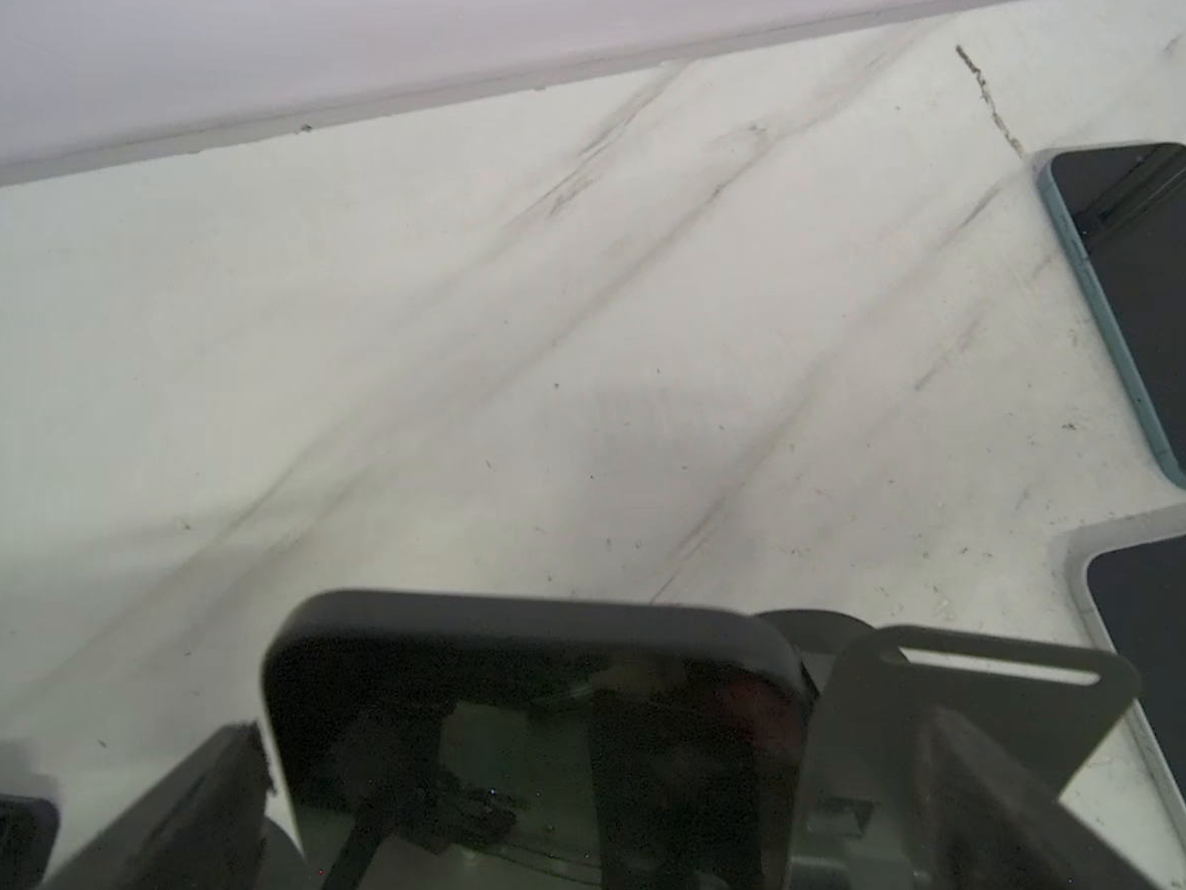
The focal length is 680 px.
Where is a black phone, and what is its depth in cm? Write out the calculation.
Pixel: (542, 763)
Edge pixels: (288, 785), (794, 798)
Apparent size = √((794 - 288)² + (798 - 785)²) = 506 px
Actual size ≈ 7.0 cm
Depth = focal length × actual size / apparent size = 680 × 7.0 / 506 = 9.4 cm
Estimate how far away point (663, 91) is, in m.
0.343
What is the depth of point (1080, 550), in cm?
24.9
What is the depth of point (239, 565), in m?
0.251
